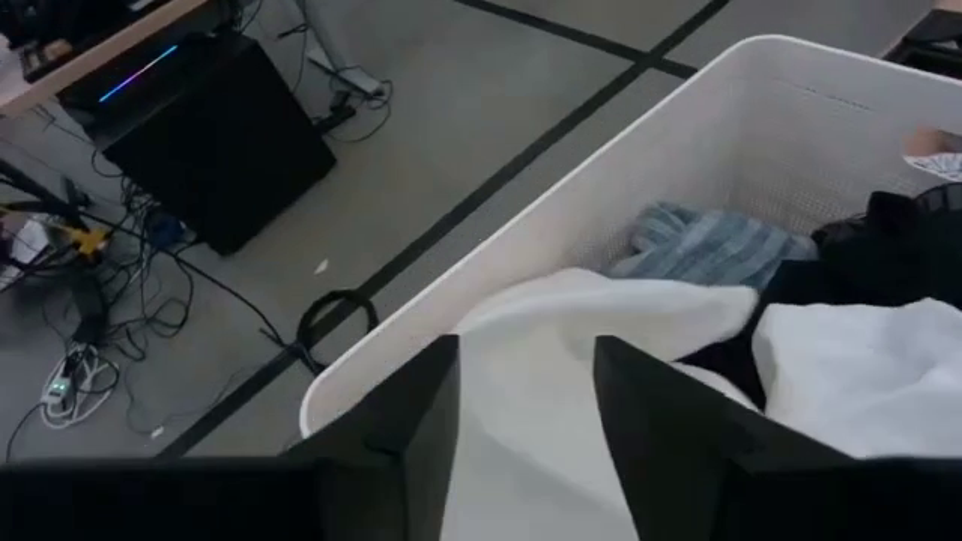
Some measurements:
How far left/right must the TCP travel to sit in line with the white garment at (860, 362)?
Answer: right: 0.145 m
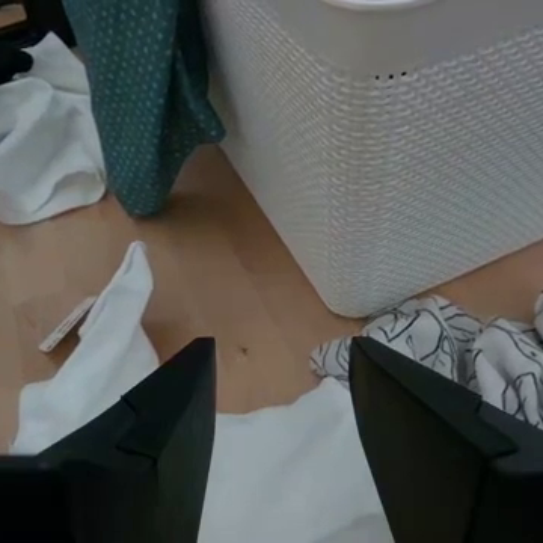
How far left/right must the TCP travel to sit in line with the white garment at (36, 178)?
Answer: left: 0.197 m
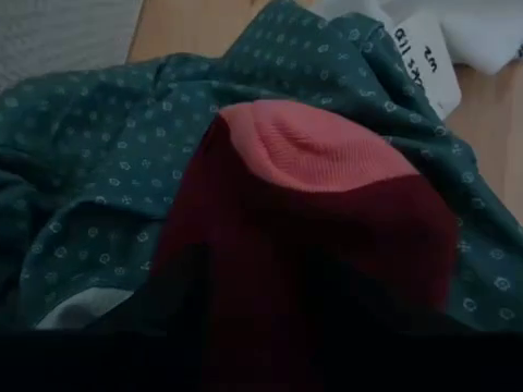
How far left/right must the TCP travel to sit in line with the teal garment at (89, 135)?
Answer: left: 0.056 m
